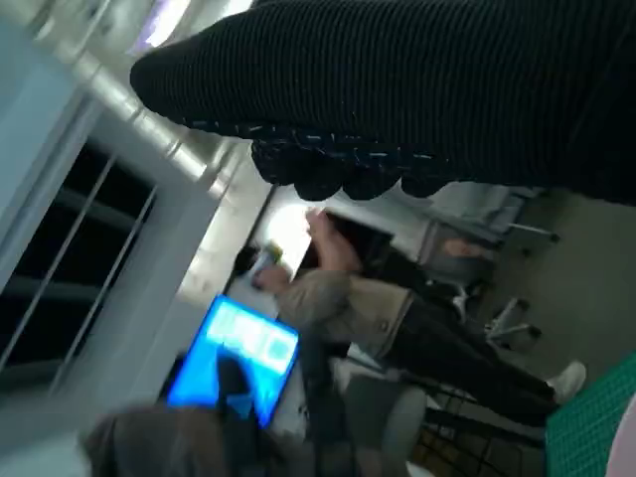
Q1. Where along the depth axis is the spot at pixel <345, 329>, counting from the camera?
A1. 1.37 m

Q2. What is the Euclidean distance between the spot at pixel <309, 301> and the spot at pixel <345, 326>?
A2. 0.16 m

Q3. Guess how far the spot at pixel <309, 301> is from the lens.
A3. 1.32 m

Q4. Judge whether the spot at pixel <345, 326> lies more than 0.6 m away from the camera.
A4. Yes

